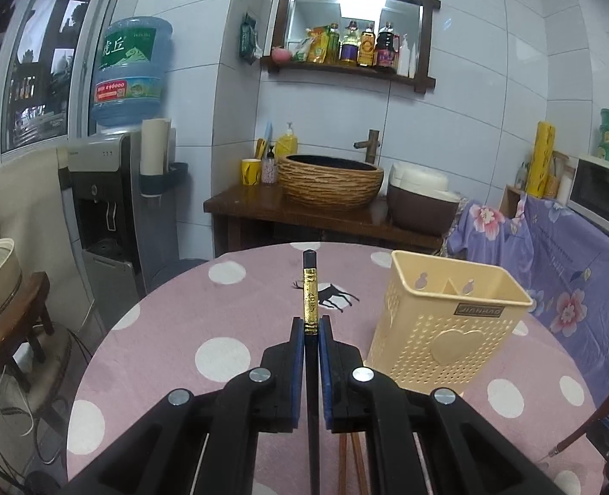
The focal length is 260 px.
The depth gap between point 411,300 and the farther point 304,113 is 0.901 m.
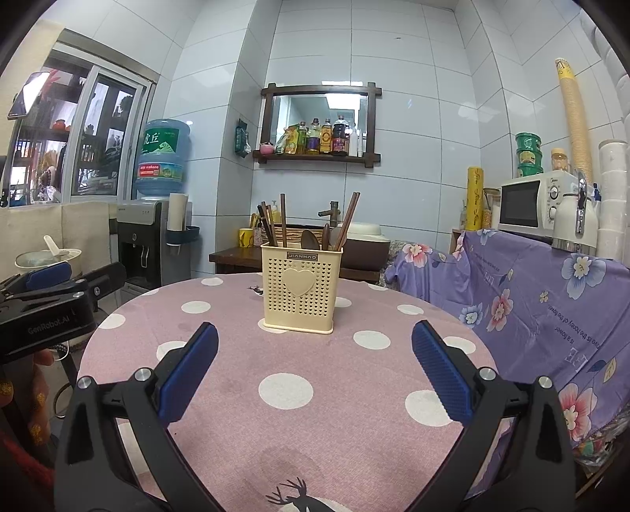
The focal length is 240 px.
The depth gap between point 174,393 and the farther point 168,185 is 0.918 m.
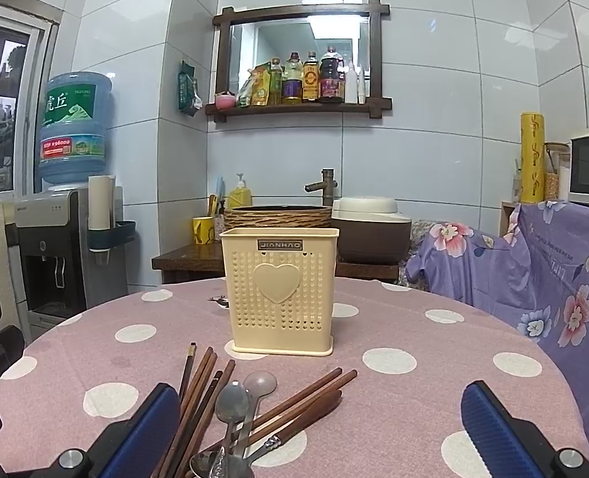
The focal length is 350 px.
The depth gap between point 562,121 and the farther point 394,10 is 0.248 m.
